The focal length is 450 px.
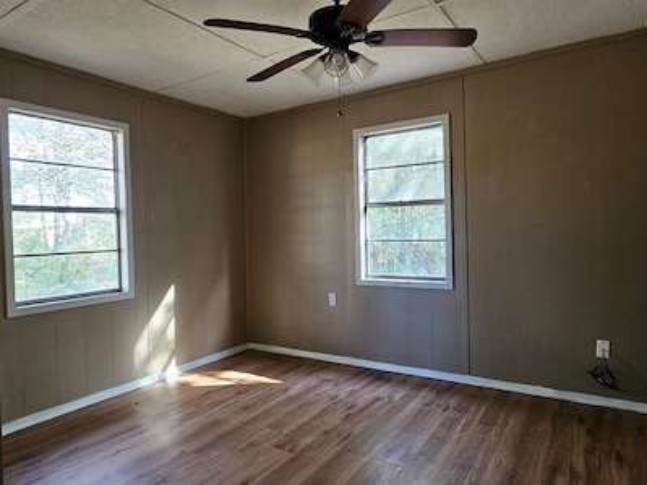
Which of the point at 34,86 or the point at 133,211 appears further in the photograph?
the point at 133,211

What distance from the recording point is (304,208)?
449 centimetres

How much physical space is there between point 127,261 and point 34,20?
1.82 meters

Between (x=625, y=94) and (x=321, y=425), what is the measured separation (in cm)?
292

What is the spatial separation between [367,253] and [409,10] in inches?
84.9

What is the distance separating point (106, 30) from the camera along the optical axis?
8.77 feet

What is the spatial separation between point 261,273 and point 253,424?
205 centimetres

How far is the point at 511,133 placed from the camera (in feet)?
11.0

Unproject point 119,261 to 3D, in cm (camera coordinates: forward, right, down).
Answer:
(369, -167, 16)

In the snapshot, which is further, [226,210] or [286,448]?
[226,210]

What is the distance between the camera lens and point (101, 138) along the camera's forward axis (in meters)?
3.56

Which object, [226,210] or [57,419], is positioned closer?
[57,419]

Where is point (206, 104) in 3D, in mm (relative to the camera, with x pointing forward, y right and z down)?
(4268, -1105, -1302)

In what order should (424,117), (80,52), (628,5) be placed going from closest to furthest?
(628,5) < (80,52) < (424,117)

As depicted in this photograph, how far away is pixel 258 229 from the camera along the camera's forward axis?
191 inches

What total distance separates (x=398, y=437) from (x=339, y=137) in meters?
2.63

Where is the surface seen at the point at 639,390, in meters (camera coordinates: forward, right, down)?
(2.94, 2.07, 0.96)

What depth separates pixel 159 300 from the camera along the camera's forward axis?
157 inches

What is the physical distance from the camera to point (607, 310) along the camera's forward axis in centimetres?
304

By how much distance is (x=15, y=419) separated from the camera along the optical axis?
297 centimetres

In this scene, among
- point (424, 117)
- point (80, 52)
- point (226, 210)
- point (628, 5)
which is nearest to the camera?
point (628, 5)

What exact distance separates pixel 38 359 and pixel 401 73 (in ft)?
11.1

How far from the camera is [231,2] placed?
2.40 m
